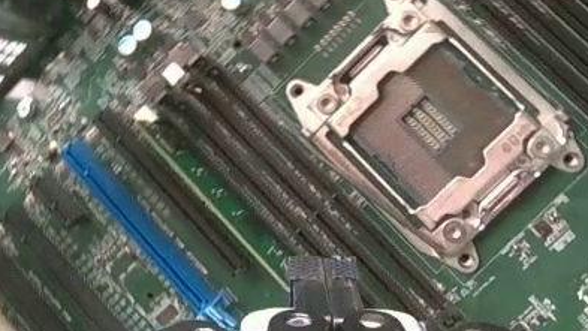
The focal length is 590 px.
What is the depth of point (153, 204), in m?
0.25
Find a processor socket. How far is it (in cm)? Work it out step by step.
Pixel: (425, 117)
Edge pixels: (355, 48), (512, 202)
Size in the image = √((512 - 355)² + (202 - 48)²) = 220 px
Physical size ≈ 8.4 cm
Distance = focal length · physical size / size in the image = 590 · 8.4 / 220 = 22.5 cm
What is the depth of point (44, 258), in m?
0.26
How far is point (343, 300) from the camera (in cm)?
12.4
